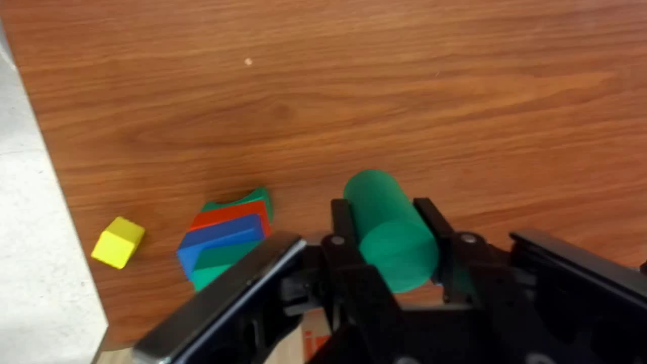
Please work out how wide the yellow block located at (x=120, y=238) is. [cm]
I'd estimate 3.1 cm.
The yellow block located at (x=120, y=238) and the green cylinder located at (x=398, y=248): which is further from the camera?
The yellow block is farther.
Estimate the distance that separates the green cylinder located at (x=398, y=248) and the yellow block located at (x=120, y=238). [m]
Around 0.278 m, point to point.
